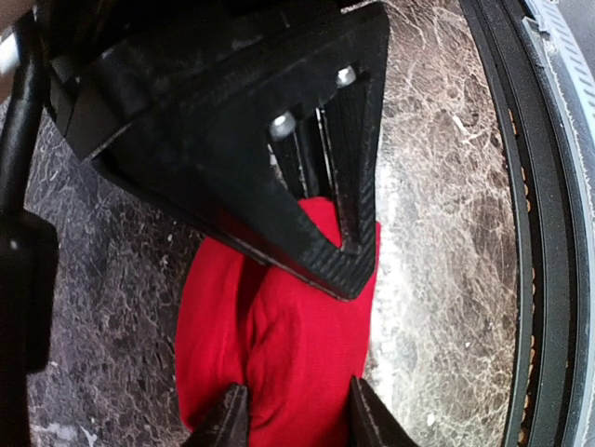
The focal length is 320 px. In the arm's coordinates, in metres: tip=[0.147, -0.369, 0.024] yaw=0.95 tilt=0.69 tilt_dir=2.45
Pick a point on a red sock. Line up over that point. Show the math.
Red sock: pixel (280, 354)
Where the gripper would land: (296, 391)
Offset right in the picture ≈ -0.005 m
Offset up in the picture ≈ 0.015 m
Picture right, in the arm's axes = (cos(yaw), sin(yaw)) = (cos(0.95), sin(0.95)) = (0.582, 0.813)
Picture up, in the arm's axes = (-sin(yaw), cos(yaw)) = (-0.813, 0.582)
Move = offset right * picture right + offset up * picture up = -0.005 * (0.582, 0.813) + 0.015 * (-0.813, 0.582) = (-0.015, 0.005) m
Goal = tip + move = (0.147, -0.369) + (-0.015, 0.005) = (0.132, -0.364) m
Length of the move = sqrt((-0.015)^2 + 0.005^2) = 0.016 m
Lined up already (within 0.02 m)? 0.016 < 0.02, so yes
